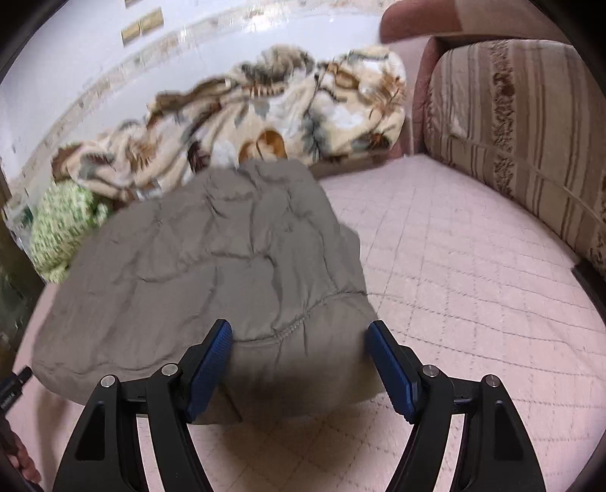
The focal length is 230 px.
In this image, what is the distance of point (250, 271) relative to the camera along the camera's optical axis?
17.4 centimetres

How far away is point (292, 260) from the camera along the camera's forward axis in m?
0.170

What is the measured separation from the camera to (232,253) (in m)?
0.201

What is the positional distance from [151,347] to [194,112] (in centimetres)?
54.7

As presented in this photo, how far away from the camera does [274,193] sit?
26.2cm

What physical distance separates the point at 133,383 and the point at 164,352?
0.251ft

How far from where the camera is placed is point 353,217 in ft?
1.136

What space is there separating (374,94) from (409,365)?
568 millimetres

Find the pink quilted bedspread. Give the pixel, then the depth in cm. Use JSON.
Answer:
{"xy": [454, 284], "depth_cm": 21.1}

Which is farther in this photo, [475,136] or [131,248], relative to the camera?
[475,136]

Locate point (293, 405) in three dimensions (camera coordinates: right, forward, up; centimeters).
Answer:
(-0.3, 12.1, -8.6)

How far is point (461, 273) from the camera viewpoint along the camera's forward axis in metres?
0.219

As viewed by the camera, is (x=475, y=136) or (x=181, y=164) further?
(x=181, y=164)

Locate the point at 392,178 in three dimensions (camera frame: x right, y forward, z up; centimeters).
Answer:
(19.0, 42.8, 16.8)

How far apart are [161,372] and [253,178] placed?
263 millimetres

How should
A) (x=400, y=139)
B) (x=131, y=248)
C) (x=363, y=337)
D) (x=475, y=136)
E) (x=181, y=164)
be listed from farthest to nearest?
(x=400, y=139) > (x=181, y=164) > (x=475, y=136) > (x=131, y=248) > (x=363, y=337)

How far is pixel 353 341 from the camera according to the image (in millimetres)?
116

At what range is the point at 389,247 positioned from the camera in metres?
0.277
